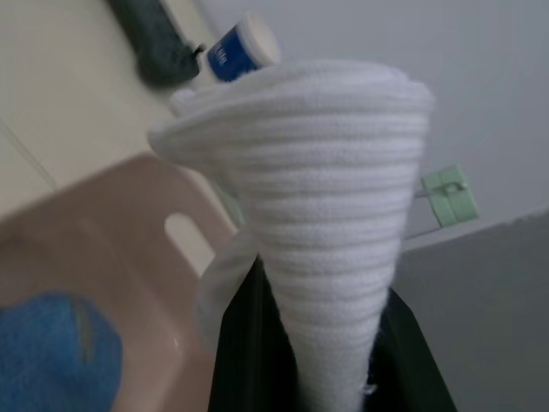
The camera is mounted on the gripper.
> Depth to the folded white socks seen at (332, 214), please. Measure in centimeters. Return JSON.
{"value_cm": 5.4}
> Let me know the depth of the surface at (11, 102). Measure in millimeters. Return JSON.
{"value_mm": 251}
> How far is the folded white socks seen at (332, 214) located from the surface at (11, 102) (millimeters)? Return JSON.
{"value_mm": 295}
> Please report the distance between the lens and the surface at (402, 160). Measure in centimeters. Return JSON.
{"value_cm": 5.7}
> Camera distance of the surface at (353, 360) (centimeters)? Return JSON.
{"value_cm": 5.6}
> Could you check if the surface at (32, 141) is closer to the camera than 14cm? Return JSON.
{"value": false}
